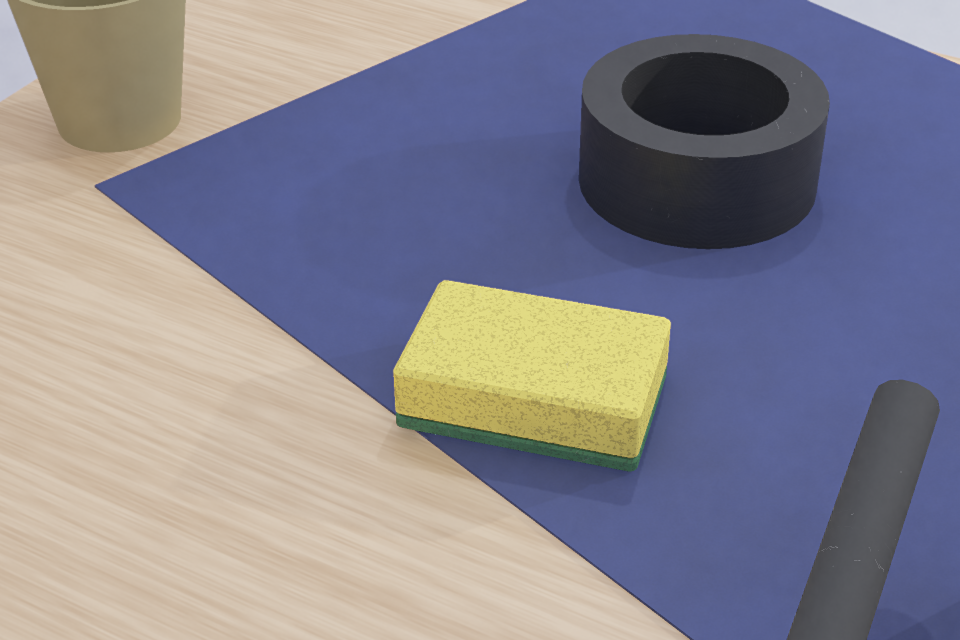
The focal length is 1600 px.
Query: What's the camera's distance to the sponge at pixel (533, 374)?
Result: It's 59.9 cm away.
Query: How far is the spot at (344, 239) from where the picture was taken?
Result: Around 72.1 cm.
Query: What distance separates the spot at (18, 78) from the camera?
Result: Around 276.2 cm.
